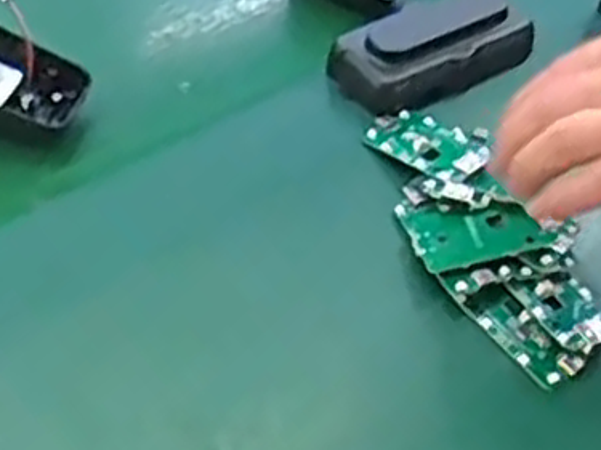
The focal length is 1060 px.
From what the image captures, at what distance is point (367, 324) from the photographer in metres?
0.436

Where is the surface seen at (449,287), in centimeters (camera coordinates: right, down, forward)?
(6.3, 2.6, 44.4)

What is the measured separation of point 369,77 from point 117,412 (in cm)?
20.6

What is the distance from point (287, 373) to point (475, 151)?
13.9cm

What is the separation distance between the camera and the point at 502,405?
0.428 metres

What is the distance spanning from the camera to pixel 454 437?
41.8 centimetres

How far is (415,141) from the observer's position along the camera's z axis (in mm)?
493

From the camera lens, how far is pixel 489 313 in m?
0.444

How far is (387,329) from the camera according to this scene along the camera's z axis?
43.5 cm

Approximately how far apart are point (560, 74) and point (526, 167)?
0.128ft

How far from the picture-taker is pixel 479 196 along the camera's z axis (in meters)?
0.462

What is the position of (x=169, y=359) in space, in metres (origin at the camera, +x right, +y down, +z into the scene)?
(-0.050, 0.052, 0.419)

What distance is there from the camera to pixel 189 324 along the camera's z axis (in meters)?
0.430

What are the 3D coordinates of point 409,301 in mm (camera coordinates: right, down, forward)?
(46, 32, 442)

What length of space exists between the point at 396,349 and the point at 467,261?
1.90 inches

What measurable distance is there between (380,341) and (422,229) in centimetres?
5.7

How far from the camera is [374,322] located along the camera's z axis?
437 mm

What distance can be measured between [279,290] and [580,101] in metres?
0.147
